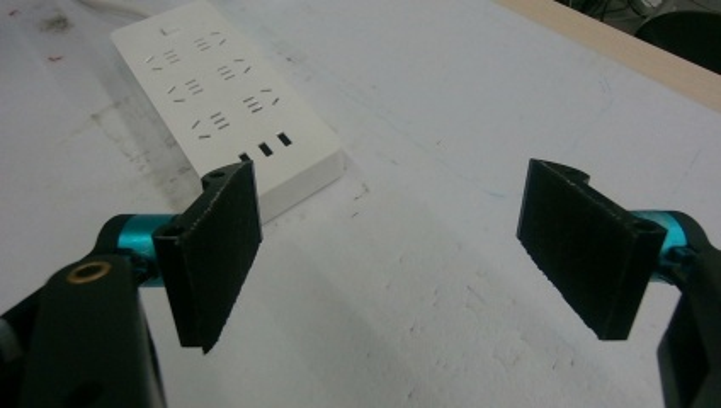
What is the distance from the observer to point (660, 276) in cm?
8.1

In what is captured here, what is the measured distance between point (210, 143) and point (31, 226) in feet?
0.424

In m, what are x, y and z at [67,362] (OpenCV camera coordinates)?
(-0.040, 0.022, 0.050)

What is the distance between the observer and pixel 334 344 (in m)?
0.199

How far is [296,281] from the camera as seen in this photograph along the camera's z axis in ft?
0.714

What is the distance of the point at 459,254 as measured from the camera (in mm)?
226

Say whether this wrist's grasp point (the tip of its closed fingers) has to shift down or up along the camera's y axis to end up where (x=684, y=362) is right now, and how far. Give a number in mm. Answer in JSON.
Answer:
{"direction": "down", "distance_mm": 20}

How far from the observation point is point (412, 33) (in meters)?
0.342

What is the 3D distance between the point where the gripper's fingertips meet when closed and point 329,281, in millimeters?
115

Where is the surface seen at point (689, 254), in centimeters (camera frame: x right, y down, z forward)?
(6.9, 1.0, 7.7)

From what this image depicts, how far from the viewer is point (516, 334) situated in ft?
0.654

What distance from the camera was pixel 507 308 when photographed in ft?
0.679

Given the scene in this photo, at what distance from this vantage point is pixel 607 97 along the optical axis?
0.292 m

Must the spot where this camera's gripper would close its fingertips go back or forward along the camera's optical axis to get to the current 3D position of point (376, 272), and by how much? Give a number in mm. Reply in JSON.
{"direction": "forward", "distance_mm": 107}

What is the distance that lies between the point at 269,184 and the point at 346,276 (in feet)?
0.231

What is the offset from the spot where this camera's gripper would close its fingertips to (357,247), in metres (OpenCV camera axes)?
(-0.010, 0.018, 0.117)

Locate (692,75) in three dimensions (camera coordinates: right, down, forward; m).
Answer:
(0.276, -0.107, 0.304)

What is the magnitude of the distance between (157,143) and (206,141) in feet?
0.215

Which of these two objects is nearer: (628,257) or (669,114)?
(628,257)

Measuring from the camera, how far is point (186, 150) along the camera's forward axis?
0.233m

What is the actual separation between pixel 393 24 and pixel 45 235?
0.324 metres

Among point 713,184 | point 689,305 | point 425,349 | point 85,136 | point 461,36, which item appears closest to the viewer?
point 689,305

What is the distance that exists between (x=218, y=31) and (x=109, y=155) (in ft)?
0.422

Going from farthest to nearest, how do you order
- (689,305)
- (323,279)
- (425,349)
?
(323,279) > (425,349) > (689,305)

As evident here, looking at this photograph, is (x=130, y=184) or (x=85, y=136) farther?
(x=85, y=136)

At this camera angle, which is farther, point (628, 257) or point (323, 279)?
point (323, 279)

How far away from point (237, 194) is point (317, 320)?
0.125m
